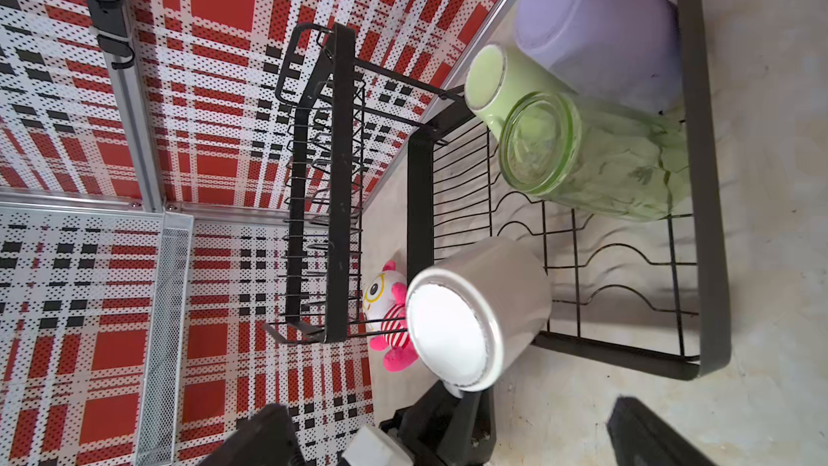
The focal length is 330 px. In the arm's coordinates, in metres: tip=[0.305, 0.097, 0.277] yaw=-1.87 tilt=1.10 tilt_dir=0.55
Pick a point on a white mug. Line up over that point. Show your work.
White mug: pixel (479, 299)
Spot straight below the gripper: (450, 429)
Offset right in the picture ≈ -0.082 m (measured parallel to the ground, though from here the point appears right of the landing spot)
Offset up in the picture ≈ 0.034 m
Picture right, in the arm's axes = (cos(yaw), sin(yaw)) = (cos(-1.87), sin(-1.87)) = (-0.295, -0.956)
Picture up, in the arm's axes = (-sin(yaw), cos(yaw)) = (0.956, -0.295)
Move = offset right · picture right + offset up · picture up = -0.082 · (-0.295, -0.956) + 0.034 · (0.956, -0.295) = (0.057, 0.068) m
Goal = tip + move = (0.305, 0.097) + (0.057, 0.068) = (0.362, 0.165) m
Distance to move = √(0.057² + 0.068²) = 0.089 m
Lined up to begin with (within 0.02 m)? 0.089 ≥ 0.02, so no
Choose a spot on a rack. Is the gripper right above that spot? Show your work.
Rack: pixel (462, 203)
Spot straight below the gripper: (450, 429)
Offset right in the picture ≈ -0.329 m (measured parallel to the ground, though from here the point appears right of the landing spot)
Offset up in the picture ≈ 0.174 m
Picture right, in the arm's axes = (cos(yaw), sin(yaw)) = (cos(-1.87), sin(-1.87)) = (-0.295, -0.956)
Picture up, in the arm's axes = (-sin(yaw), cos(yaw)) = (0.956, -0.295)
Move = offset right · picture right + offset up · picture up = -0.329 · (-0.295, -0.956) + 0.174 · (0.956, -0.295) = (0.263, 0.263) m
Goal = tip + move = (0.305, 0.097) + (0.263, 0.263) = (0.568, 0.360) m
Distance to move = √(0.263² + 0.263²) = 0.372 m
Lined up (within 0.02 m)? 0.372 ≥ 0.02, so no
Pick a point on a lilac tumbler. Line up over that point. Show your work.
Lilac tumbler: pixel (595, 27)
Spot straight below the gripper: (450, 429)
Offset right in the picture ≈ -0.024 m (measured parallel to the ground, though from here the point appears right of the landing spot)
Offset up in the picture ≈ 0.198 m
Picture right, in the arm's axes = (cos(yaw), sin(yaw)) = (cos(-1.87), sin(-1.87)) = (-0.295, -0.956)
Picture up, in the arm's axes = (-sin(yaw), cos(yaw)) = (0.956, -0.295)
Move = offset right · picture right + offset up · picture up = -0.024 · (-0.295, -0.956) + 0.198 · (0.956, -0.295) = (0.196, -0.035) m
Goal = tip + move = (0.305, 0.097) + (0.196, -0.035) = (0.501, 0.062) m
Distance to move = √(0.196² + (-0.035)²) = 0.199 m
Lined up to begin with (within 0.02 m)? 0.199 ≥ 0.02, so no
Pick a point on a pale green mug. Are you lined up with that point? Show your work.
Pale green mug: pixel (506, 75)
Spot straight below the gripper: (450, 429)
Offset right in the picture ≈ -0.115 m (measured parallel to the ground, though from here the point appears right of the landing spot)
Offset up in the picture ≈ 0.220 m
Picture right, in the arm's axes = (cos(yaw), sin(yaw)) = (cos(-1.87), sin(-1.87)) = (-0.295, -0.956)
Picture up, in the arm's axes = (-sin(yaw), cos(yaw)) = (0.956, -0.295)
Move = offset right · picture right + offset up · picture up = -0.115 · (-0.295, -0.956) + 0.220 · (0.956, -0.295) = (0.244, 0.045) m
Goal = tip + move = (0.305, 0.097) + (0.244, 0.045) = (0.549, 0.142) m
Distance to move = √(0.244² + 0.045²) = 0.248 m
Lined up (within 0.02 m)? 0.248 ≥ 0.02, so no
